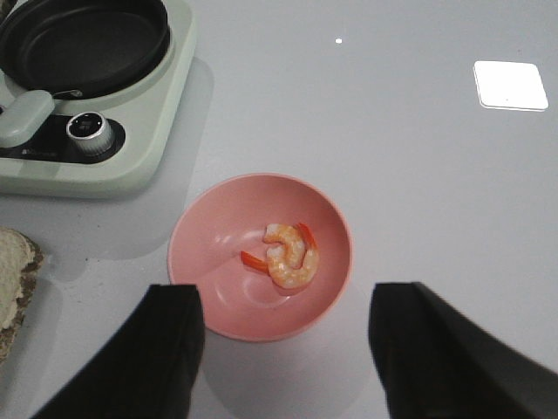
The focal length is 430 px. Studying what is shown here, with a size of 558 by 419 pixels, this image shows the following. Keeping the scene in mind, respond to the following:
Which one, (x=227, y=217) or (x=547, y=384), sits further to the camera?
(x=227, y=217)

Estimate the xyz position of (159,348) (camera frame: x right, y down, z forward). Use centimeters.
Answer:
(-2.3, 3.0, 8.6)

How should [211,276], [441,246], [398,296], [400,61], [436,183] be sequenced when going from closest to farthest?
[398,296] → [211,276] → [441,246] → [436,183] → [400,61]

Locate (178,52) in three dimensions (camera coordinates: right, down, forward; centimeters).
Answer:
(-9.8, -14.6, 43.1)

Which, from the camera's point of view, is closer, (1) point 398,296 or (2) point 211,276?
(1) point 398,296

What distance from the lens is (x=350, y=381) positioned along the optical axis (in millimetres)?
317

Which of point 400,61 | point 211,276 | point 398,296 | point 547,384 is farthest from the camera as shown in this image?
point 400,61

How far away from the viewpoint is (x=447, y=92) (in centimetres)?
47.6

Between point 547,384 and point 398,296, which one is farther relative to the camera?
point 398,296

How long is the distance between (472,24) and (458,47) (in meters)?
0.053

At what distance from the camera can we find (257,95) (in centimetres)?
48.1

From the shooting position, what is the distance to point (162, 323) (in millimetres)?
94

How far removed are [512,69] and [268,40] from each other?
285 millimetres

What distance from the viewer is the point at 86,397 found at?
0.073 m

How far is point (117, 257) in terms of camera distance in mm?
376

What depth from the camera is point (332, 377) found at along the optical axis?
1.046ft

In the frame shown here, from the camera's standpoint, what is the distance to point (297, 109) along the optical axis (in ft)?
1.536

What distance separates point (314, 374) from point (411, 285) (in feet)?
0.783

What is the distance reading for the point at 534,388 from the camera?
0.226 feet

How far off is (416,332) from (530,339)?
29.9cm

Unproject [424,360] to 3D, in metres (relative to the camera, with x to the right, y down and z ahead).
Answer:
(0.029, 0.032, 0.085)

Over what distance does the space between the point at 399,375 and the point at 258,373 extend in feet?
0.834

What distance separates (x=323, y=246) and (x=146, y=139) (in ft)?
0.581
